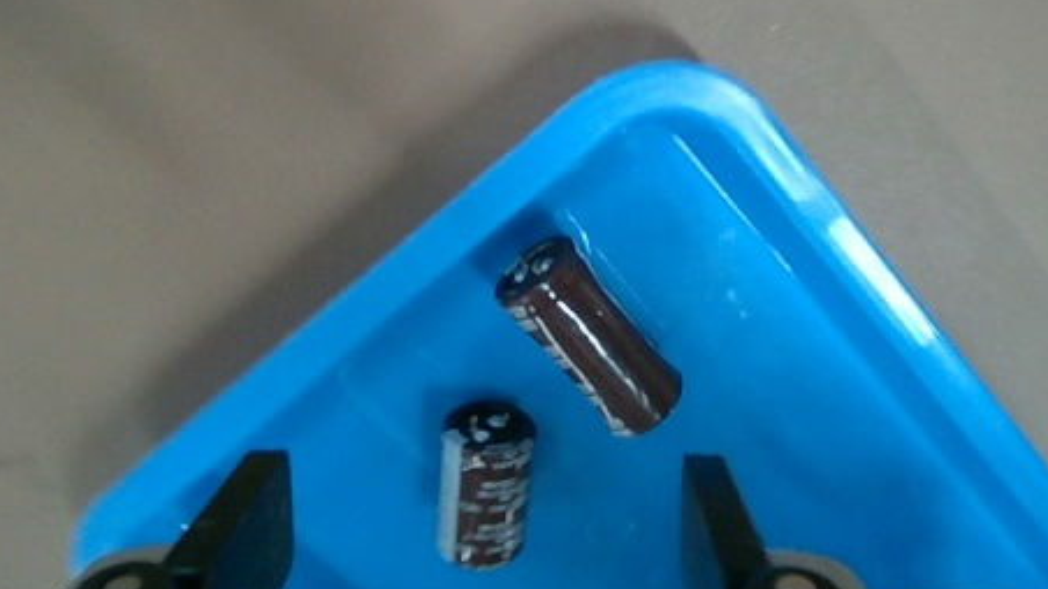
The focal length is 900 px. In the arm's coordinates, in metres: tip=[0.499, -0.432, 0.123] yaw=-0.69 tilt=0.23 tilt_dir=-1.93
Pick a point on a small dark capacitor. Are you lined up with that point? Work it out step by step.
Small dark capacitor: pixel (490, 437)
Spot straight below the gripper: (477, 261)
Offset right in the image ≈ 0.002 m
Offset up in the image ≈ -0.053 m
Image right, in the arm's axes = (cos(yaw), sin(yaw)) = (cos(-0.69), sin(-0.69)) = (0.771, -0.637)
Image up, in the arm's axes = (-sin(yaw), cos(yaw)) = (0.637, 0.771)
Move = offset right × image right + offset up × image up = 0.002 × (0.771, -0.637) + (-0.053) × (0.637, 0.771) = (-0.032, -0.042) m
New position = tip + move = (0.499, -0.432) + (-0.032, -0.042) = (0.467, -0.474) m
Distance to move = √((-0.032)² + (-0.042)²) = 0.053 m
Lined up (within 0.02 m)? 0.053 ≥ 0.02, so no
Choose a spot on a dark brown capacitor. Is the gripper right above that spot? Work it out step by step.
Dark brown capacitor: pixel (550, 288)
Spot straight below the gripper: (477, 261)
Offset right in the image ≈ 0.021 m
Offset up in the image ≈ 0.001 m
Image right, in the arm's axes = (cos(yaw), sin(yaw)) = (cos(-0.69), sin(-0.69)) = (0.771, -0.637)
Image up, in the arm's axes = (-sin(yaw), cos(yaw)) = (0.637, 0.771)
Move = offset right × image right + offset up × image up = 0.021 × (0.771, -0.637) + 0.001 × (0.637, 0.771) = (0.017, -0.013) m
New position = tip + move = (0.499, -0.432) + (0.017, -0.013) = (0.516, -0.445) m
Distance to move = √(0.017² + (-0.013)²) = 0.021 m
Lined up (within 0.02 m)? 0.021 ≥ 0.02, so no
